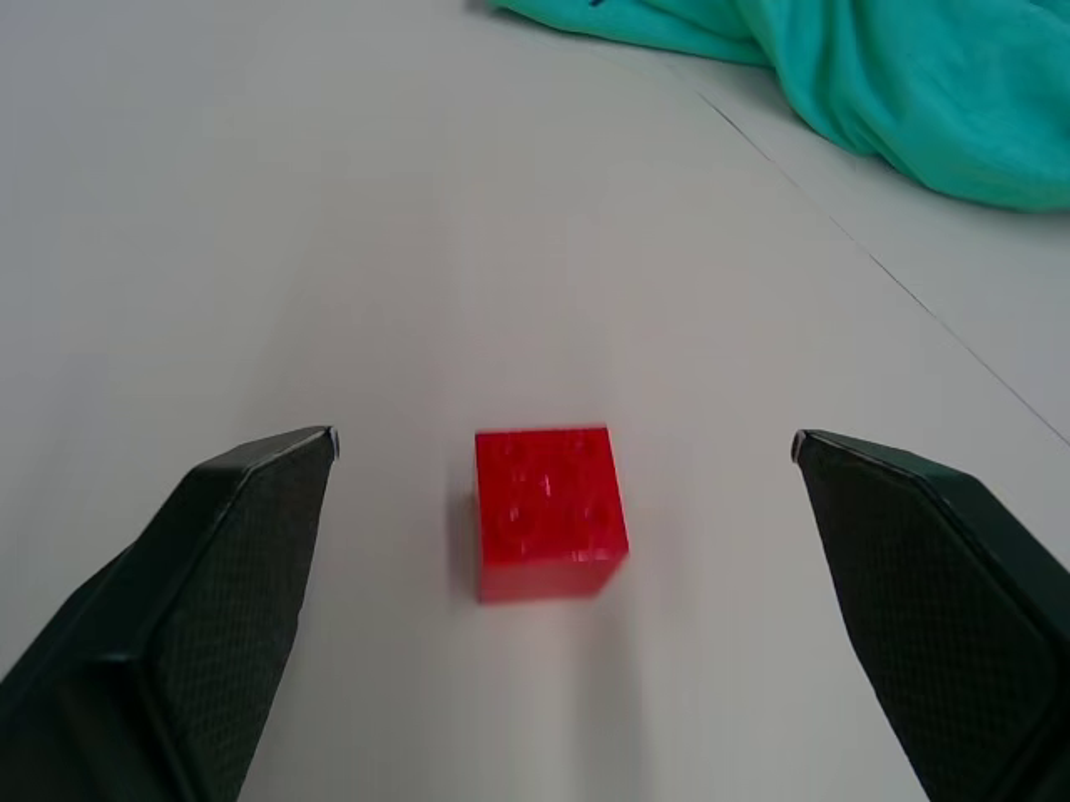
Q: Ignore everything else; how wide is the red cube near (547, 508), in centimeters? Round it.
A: Just about 3 centimeters.
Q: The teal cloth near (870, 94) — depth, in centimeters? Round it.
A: 28 centimeters, roughly.
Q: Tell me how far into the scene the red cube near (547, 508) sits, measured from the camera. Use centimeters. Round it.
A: 13 centimeters.
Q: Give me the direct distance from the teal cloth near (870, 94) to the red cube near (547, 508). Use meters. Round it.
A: 0.26 meters or so.
